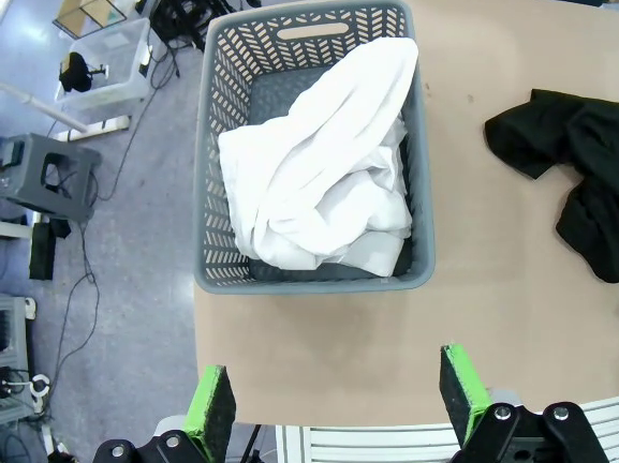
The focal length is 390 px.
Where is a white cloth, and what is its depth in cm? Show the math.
Location: (313, 179)
Edges: (311, 270), (318, 79)
Apparent span = sqrt((318 - 311)**2 + (270 - 79)**2) = 191 px
True span ~ 19.0 cm
Distance from the camera = focal length * true span / apparent span = 390 * 19.0 / 191 = 38.8 cm
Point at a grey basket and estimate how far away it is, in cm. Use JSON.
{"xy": [261, 62], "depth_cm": 46.4}
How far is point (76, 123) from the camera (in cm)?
142.7
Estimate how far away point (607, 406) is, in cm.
53.1
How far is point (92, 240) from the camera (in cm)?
149.8
